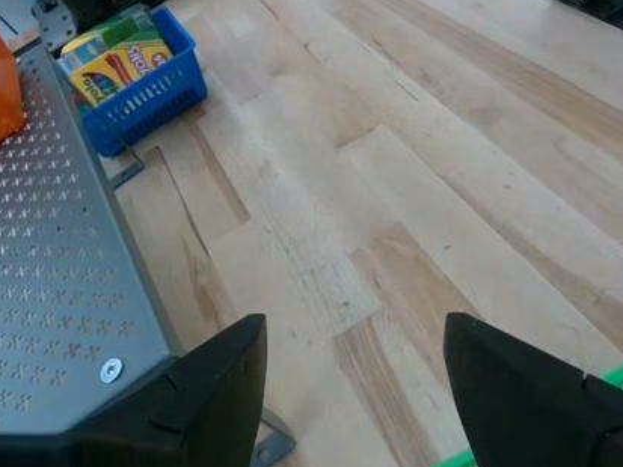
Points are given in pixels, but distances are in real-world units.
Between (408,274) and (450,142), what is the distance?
0.379 ft

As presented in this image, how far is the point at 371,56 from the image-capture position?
1.491 ft

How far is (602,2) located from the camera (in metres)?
0.387

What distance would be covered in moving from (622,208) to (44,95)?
0.371 meters

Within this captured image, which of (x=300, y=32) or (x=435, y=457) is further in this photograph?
(x=300, y=32)

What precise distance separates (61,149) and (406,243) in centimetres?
21.9

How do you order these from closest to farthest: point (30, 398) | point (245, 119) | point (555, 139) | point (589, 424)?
point (589, 424) → point (30, 398) → point (555, 139) → point (245, 119)

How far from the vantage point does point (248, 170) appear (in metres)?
0.421

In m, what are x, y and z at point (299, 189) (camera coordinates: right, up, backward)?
(-0.010, 0.035, -0.389)

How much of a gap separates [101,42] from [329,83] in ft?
0.763

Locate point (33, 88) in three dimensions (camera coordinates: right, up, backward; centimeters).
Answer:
(-18.7, 9.8, -33.0)

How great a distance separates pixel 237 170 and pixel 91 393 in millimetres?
274

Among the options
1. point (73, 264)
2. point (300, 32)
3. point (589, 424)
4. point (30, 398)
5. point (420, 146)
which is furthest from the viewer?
point (300, 32)

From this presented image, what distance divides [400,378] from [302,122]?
0.805 feet

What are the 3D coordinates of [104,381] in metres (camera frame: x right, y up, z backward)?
(-0.076, -0.054, -0.177)

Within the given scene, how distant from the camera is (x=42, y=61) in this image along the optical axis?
35.0 centimetres

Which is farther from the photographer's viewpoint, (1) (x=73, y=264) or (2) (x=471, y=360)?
(1) (x=73, y=264)

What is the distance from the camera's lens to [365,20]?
49.0 centimetres

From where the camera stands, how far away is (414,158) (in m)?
0.368

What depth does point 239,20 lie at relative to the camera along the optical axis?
571 mm

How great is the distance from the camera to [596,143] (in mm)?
325

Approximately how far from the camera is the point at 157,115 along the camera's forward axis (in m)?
0.486

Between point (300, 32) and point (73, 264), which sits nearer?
point (73, 264)
